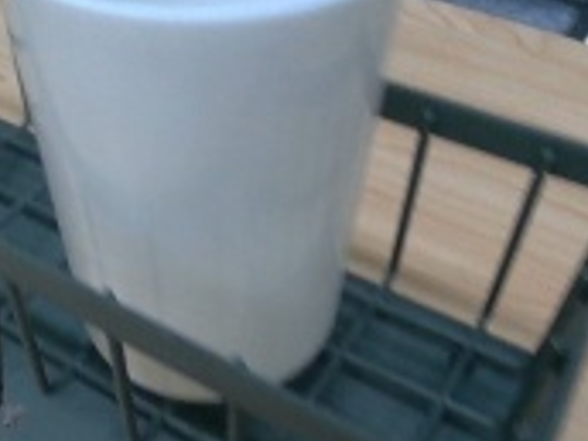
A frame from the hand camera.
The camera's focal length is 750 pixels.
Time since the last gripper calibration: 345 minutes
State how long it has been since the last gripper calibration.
It has been 345 minutes since the last gripper calibration.
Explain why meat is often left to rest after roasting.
Resting lets the meat hold on to more of its juices when it is cut.
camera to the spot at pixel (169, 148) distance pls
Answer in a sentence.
Its depth is about 12.0 cm.
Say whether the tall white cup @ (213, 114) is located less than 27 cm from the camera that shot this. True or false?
true
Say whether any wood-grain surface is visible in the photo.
Yes, a light wood-grain surface is visible.
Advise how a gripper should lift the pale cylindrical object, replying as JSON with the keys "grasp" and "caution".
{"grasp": "close gently on opposite sides of the upper body and lift straight up", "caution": "keep it upright in case it holds something, and clear the surrounding rails before moving sideways"}
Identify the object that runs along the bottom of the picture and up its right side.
It is a dark rack or basket with thin bars and a grid-like base.
